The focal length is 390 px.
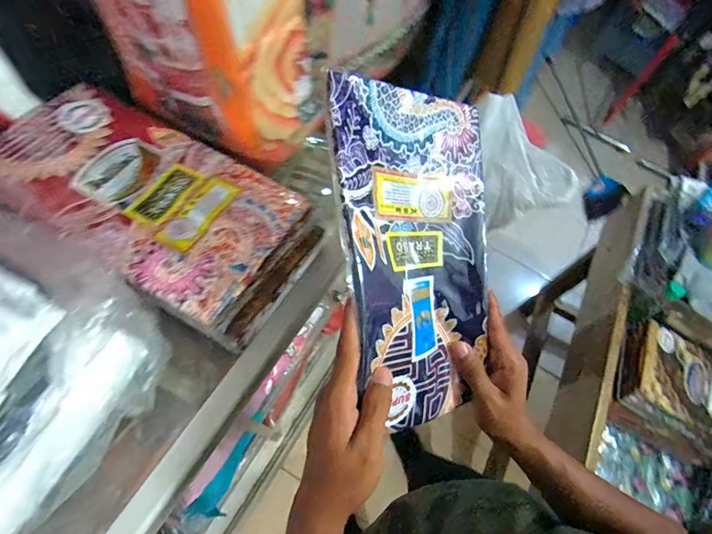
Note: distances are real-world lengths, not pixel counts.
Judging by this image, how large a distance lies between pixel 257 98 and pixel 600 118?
2.25m

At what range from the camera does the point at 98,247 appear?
1.290 ft

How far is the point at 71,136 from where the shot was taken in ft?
1.53

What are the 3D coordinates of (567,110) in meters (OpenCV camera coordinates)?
(1.149, -0.844, 2.055)

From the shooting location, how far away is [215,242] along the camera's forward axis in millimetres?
406

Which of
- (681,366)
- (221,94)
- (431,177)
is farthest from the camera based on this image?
(681,366)

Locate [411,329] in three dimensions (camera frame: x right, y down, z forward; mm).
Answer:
(50, 56, 339)

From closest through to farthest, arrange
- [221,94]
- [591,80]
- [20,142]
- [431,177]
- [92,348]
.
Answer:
[92,348] < [431,177] < [221,94] < [20,142] < [591,80]

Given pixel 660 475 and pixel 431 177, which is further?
pixel 660 475

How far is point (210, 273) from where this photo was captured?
387mm

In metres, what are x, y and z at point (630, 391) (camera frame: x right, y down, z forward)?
(0.549, 0.249, 0.728)

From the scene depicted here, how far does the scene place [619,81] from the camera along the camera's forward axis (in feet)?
6.58

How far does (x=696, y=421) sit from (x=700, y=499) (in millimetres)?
226

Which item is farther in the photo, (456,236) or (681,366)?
(681,366)

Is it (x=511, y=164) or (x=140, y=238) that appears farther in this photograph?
(x=511, y=164)

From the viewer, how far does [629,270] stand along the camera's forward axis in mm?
846

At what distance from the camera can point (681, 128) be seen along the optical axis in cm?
200.8

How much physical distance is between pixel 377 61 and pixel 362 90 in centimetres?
20.8

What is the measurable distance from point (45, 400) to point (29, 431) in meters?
0.02

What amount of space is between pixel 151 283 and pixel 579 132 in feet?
7.55

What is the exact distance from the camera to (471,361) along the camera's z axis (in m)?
0.38

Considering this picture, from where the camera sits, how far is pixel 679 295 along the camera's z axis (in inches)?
29.23

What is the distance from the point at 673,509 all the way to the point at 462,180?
0.97 metres
